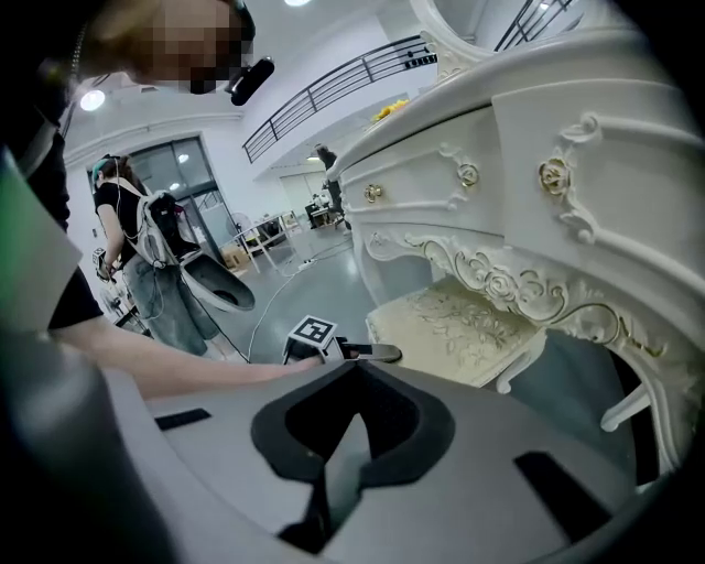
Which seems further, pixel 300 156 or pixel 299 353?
pixel 300 156

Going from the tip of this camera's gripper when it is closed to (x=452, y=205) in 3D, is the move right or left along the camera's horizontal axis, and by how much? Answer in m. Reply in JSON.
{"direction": "right", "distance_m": 0.108}

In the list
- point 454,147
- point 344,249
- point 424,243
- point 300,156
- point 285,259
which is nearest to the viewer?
point 454,147

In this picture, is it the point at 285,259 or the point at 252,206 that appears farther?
the point at 252,206

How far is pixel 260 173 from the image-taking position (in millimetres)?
3894

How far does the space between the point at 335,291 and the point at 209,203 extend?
454.1 cm

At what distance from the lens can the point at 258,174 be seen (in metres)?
3.921

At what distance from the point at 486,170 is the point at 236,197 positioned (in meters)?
5.329

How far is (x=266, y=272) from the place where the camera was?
2.445 meters

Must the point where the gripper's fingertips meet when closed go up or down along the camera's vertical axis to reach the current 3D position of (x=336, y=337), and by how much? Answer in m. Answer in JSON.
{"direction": "down", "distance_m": 0.036}

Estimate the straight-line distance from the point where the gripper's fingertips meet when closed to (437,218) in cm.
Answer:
18.8

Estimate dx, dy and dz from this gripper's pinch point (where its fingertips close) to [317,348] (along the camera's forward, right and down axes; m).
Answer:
(0.132, -0.055, 0.047)

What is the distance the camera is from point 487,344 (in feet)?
0.755

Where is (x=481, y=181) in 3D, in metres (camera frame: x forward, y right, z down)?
(0.119, 0.111, -0.092)

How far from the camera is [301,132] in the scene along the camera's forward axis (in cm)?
300.7

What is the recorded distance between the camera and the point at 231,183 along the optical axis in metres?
3.461

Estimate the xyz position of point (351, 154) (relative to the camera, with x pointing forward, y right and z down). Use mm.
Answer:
(246, -13, -217)

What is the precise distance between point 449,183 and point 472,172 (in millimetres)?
30

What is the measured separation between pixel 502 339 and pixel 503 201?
23.2 cm

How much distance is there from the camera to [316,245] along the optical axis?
2806mm

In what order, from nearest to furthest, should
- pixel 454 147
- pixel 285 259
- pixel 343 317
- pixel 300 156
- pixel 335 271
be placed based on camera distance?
1. pixel 454 147
2. pixel 343 317
3. pixel 335 271
4. pixel 285 259
5. pixel 300 156

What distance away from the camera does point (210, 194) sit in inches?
125.74

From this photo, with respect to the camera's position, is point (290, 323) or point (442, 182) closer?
point (442, 182)

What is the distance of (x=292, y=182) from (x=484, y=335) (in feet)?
20.071

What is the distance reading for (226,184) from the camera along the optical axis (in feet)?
10.957

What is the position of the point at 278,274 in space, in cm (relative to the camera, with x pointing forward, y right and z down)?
(216.8, -111.0, -10.0)

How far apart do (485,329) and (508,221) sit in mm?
210
